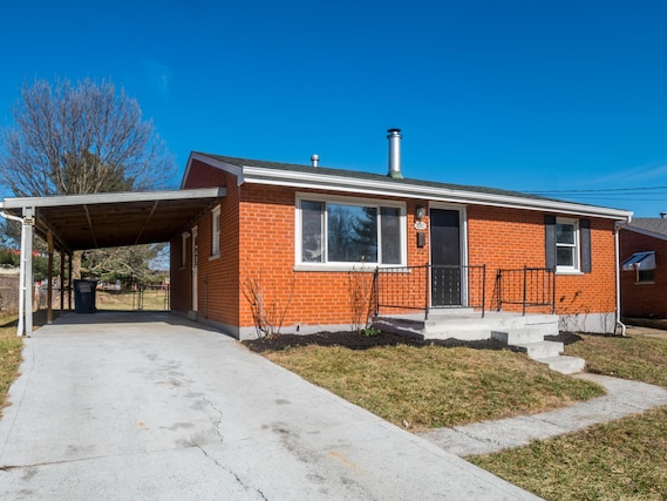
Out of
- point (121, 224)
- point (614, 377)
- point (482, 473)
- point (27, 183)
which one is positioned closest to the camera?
point (482, 473)

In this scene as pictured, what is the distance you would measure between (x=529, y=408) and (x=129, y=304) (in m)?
26.3

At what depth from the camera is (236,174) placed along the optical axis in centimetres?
854

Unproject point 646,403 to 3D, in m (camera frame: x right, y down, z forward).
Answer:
(3.66, 1.78, 6.08)

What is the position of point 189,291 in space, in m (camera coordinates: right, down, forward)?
(-3.78, 1.08, 13.58)

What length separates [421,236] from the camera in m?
10.1

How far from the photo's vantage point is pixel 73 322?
11.8 meters

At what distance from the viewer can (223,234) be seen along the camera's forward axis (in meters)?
9.74

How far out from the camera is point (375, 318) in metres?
9.42

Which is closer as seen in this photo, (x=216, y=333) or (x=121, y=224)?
(x=216, y=333)

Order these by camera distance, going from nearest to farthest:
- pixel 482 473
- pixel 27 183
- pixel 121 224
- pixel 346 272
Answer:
1. pixel 482 473
2. pixel 346 272
3. pixel 121 224
4. pixel 27 183

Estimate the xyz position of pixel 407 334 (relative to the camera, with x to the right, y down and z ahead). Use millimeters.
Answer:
(1202, 1373, 8442)

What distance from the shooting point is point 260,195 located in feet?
28.1

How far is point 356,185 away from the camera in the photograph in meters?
9.06

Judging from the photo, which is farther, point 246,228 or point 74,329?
point 74,329

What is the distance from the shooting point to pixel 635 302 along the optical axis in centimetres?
2082

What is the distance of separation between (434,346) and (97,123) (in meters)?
21.2

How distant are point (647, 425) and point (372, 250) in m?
5.38

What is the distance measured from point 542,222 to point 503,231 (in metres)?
1.26

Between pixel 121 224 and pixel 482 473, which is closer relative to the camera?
pixel 482 473

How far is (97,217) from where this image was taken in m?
10.9

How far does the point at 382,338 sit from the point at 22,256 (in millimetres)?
5986

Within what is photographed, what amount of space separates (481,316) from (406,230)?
213 centimetres
